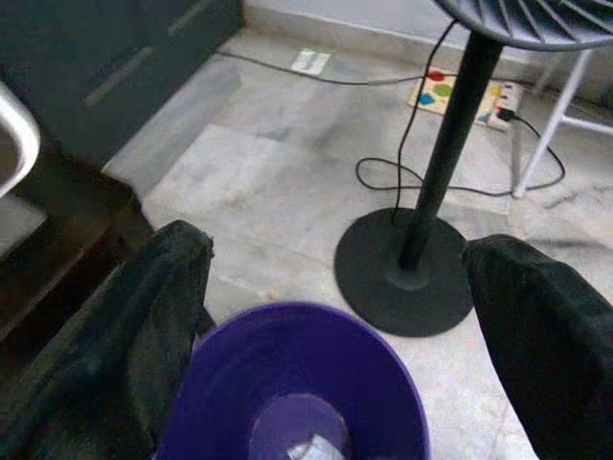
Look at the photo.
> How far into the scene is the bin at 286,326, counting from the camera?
48.8 cm
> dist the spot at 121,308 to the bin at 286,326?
44.0 cm
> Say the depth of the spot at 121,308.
6.3 cm
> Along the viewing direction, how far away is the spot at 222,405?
51.5 cm
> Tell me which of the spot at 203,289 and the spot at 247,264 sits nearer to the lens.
The spot at 203,289
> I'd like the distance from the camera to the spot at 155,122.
105.4 cm
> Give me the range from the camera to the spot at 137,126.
102.5 cm
